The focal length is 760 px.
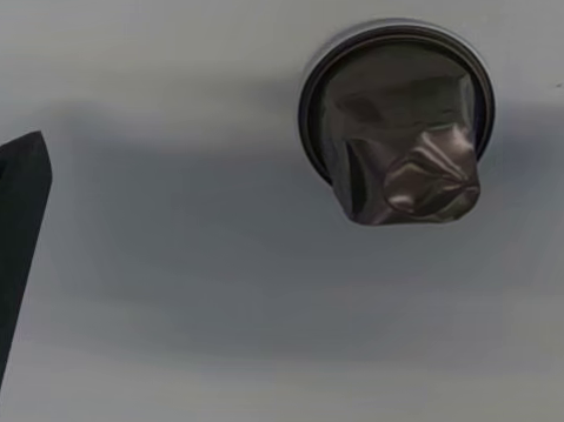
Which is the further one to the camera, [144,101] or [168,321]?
[168,321]

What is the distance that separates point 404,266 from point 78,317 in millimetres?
70

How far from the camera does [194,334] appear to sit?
0.165 m

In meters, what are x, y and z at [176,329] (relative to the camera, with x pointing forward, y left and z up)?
(0.164, 0.023, -0.025)

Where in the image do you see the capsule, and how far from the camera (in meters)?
(400, 122), 0.114 meters

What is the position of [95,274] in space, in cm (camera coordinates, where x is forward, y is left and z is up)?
(15.9, 3.9, -1.3)

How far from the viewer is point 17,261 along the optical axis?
0.106 meters

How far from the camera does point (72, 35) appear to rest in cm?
13.7

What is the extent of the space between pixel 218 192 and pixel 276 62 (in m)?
0.028

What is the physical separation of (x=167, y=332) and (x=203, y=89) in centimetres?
5.5

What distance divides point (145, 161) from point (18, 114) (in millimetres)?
25

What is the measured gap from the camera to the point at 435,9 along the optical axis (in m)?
0.133

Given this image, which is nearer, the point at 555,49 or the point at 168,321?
the point at 555,49

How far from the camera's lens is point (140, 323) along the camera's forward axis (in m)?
0.164

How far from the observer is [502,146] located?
0.143 m

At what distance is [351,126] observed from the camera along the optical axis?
0.385ft

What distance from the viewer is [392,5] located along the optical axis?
0.435ft
